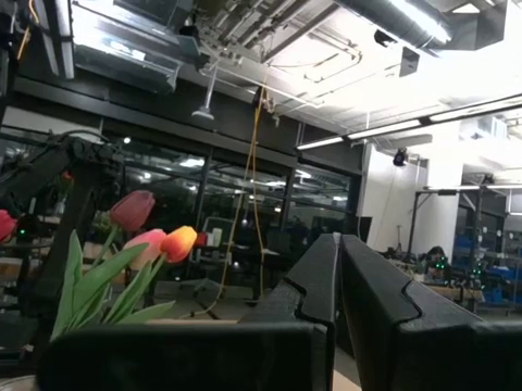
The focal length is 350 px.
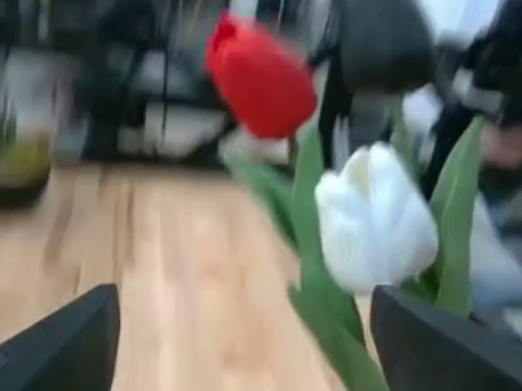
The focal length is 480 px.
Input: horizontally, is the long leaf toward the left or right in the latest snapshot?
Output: right
